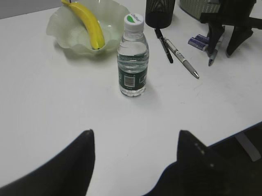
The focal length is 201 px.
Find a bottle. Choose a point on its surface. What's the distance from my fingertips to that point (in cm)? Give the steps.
Where the fingertips would meet: pixel (135, 150), depth ≈ 12.0 cm
Bottle: pixel (133, 59), depth ≈ 34.4 cm
Forward = object depth − fingertip depth = 34.4 − 12.0 = 22.4 cm
Right of the fingertips ≈ 0.1 cm
Down from the fingertips ≈ -8.9 cm
Straight-line distance = √(forward² + right² + down²) = √(22.4² + 0.1² + (-8.9)²) = 24.1 cm
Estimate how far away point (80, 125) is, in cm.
38.3
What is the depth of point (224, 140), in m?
0.370
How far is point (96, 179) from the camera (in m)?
0.324
